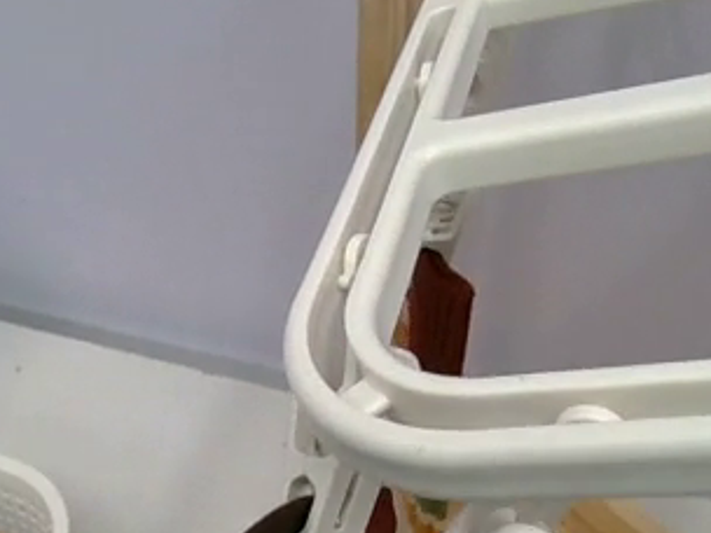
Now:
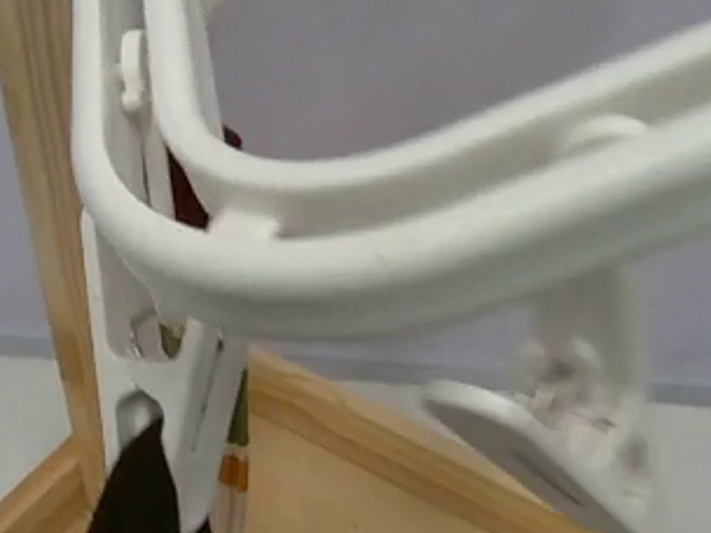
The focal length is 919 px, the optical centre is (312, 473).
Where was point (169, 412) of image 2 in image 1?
moved
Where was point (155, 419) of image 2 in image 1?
moved
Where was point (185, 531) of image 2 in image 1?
moved
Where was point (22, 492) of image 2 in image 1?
hidden
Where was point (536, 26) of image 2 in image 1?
out of view
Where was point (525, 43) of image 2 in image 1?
out of view
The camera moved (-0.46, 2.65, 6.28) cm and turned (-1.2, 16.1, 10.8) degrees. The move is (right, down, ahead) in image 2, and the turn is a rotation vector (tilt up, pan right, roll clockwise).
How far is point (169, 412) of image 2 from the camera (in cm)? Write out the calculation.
In image 1: it moved, so can't triangulate
Depth by eye ≈ 14.1 cm
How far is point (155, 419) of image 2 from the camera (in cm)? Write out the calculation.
In image 1: it moved, so can't triangulate
Depth by eye ≈ 14.2 cm
